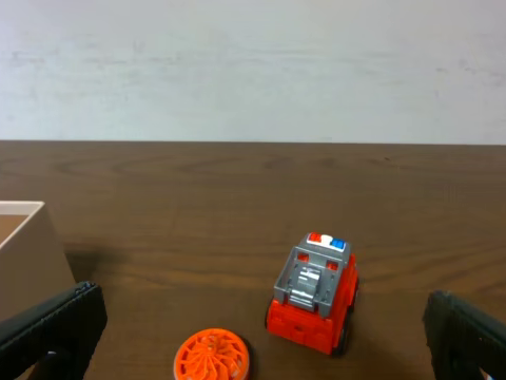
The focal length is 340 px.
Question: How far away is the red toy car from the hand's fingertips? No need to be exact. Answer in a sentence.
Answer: The red toy car is 15 centimetres away.

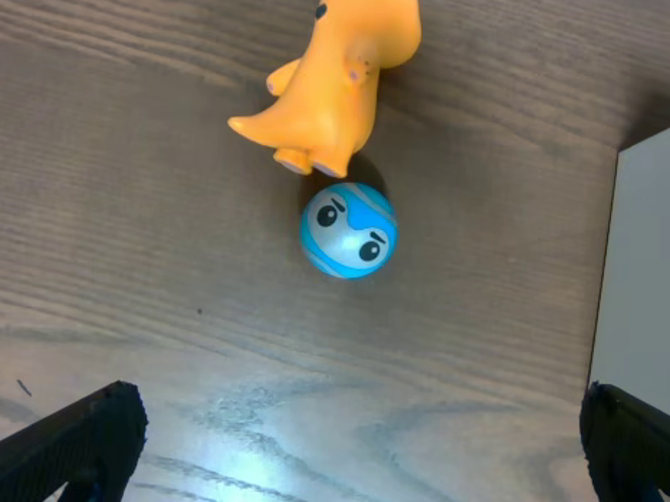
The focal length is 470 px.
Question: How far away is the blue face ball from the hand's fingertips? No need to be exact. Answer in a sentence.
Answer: The blue face ball is 17 centimetres away.

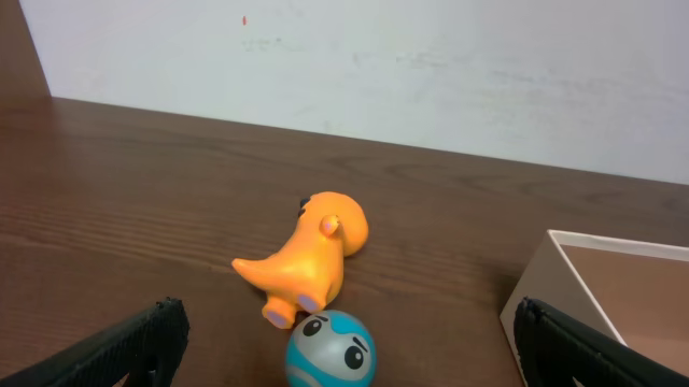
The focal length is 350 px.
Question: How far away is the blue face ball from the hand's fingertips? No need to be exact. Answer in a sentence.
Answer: The blue face ball is 13 centimetres away.

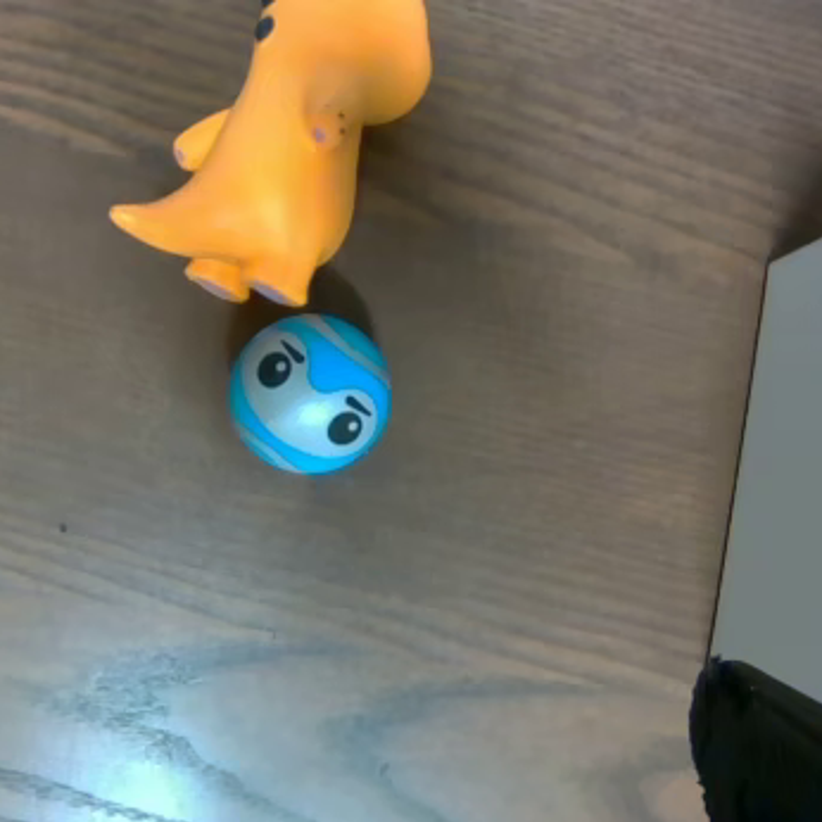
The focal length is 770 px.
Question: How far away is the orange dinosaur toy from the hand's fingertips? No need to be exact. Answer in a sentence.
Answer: The orange dinosaur toy is 20 centimetres away.

